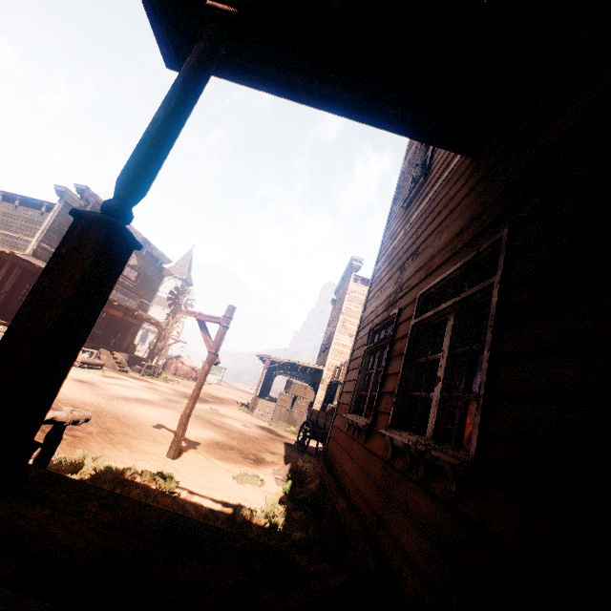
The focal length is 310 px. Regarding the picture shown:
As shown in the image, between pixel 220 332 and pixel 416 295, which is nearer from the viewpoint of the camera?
pixel 416 295

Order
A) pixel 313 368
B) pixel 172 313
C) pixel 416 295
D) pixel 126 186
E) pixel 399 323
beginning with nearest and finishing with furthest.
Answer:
pixel 126 186, pixel 416 295, pixel 399 323, pixel 313 368, pixel 172 313

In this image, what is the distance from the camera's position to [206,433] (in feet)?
31.1

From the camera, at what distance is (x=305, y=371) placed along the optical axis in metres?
25.2

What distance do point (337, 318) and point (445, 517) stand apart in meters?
21.2

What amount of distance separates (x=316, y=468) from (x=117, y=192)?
9174 mm

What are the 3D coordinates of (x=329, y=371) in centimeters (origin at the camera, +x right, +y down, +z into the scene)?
(162, 442, 2033)

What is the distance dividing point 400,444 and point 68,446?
5.62 metres

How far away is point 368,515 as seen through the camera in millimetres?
2832

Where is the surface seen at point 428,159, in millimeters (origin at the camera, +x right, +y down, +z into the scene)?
(1973, -2342, 4914)

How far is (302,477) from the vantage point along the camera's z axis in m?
6.68

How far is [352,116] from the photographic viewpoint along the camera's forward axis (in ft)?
9.95

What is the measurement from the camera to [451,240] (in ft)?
9.75

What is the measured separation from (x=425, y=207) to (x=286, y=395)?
17281 mm

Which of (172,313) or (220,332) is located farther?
(172,313)

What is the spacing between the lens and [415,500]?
2.10 meters

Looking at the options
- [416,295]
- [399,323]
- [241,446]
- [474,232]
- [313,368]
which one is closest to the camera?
[474,232]

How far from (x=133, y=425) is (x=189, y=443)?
4.92 feet

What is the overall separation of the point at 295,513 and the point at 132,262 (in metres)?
21.4

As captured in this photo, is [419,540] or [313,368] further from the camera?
[313,368]

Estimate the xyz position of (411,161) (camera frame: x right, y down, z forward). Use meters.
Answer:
(2.32, -3.13, 6.66)

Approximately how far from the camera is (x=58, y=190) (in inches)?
625

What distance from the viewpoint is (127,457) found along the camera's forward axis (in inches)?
217
